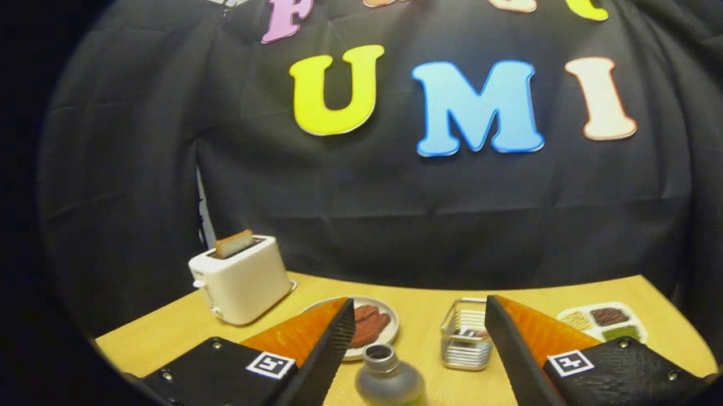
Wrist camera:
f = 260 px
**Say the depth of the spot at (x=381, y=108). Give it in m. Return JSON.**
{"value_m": 0.681}

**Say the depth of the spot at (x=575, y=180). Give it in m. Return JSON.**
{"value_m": 0.488}

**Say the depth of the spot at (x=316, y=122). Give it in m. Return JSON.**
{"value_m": 0.768}

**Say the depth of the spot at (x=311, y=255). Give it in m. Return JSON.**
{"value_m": 0.832}

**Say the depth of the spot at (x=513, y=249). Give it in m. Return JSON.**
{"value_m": 0.582}

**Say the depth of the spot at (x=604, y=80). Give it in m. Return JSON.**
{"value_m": 0.397}

